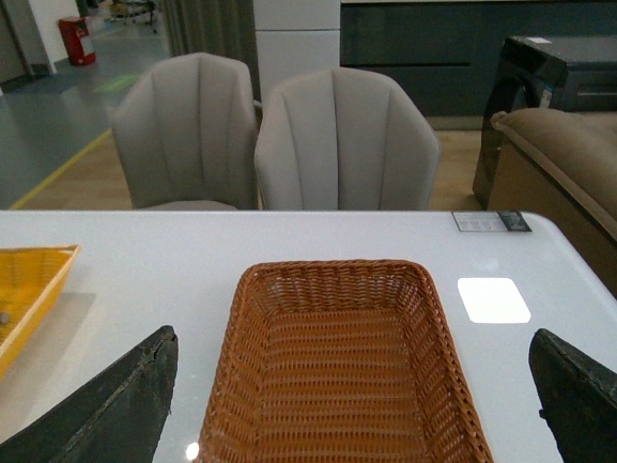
The brown wicker basket at [340, 380] lies at roughly 476 mm from the camera.
Point [420, 251] is more remote from the camera than point [373, 330] by 175 mm.
The depth at point [104, 428] is 70 mm.
Weighing point [376, 417] against point [519, 340] for camera distance, the nearer is point [376, 417].
As far as I can tell, point [226, 361] is 431 mm from the camera.
Measured from the camera, point [392, 141] is 1080 mm away.
